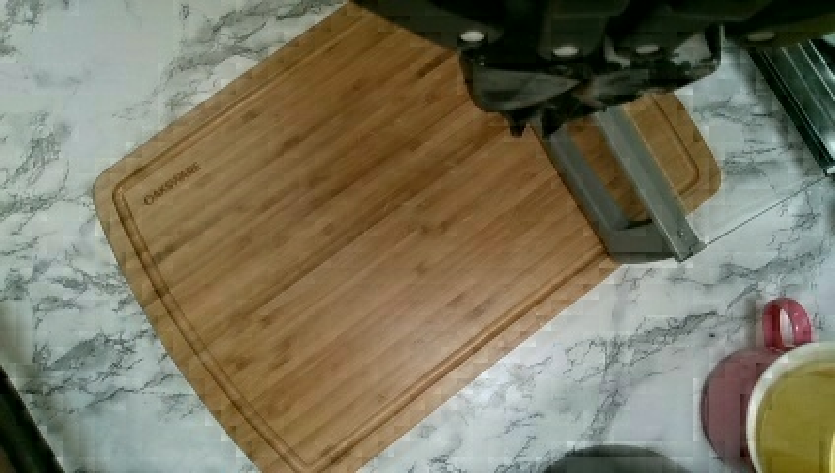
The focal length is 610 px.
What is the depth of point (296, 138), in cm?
47.1
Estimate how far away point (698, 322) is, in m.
0.462
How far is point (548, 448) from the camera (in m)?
0.450
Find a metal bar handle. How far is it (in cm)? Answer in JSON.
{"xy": [648, 186], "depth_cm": 40.0}
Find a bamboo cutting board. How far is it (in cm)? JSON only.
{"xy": [375, 237], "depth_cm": 45.9}
